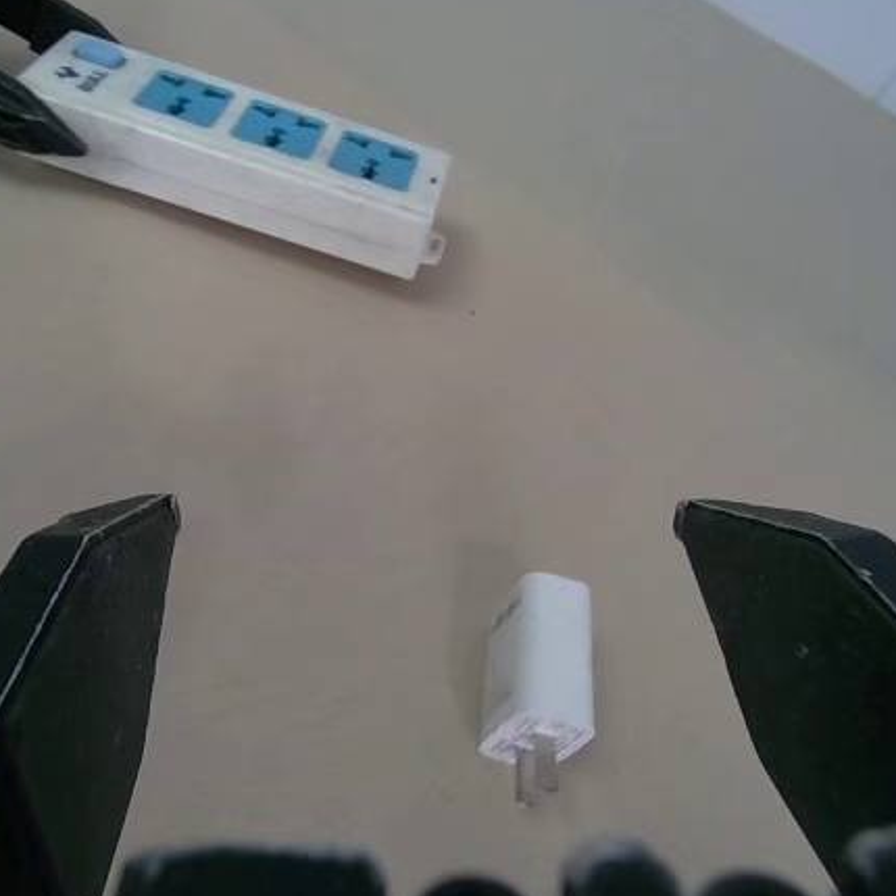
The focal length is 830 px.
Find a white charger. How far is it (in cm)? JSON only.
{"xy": [538, 651], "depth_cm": 24.0}
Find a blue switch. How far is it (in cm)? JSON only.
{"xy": [90, 51], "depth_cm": 35.0}
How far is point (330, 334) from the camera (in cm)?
34.6
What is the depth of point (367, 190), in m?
0.338
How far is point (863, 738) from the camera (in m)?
0.069
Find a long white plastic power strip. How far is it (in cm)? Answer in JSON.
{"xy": [178, 134], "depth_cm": 32.9}
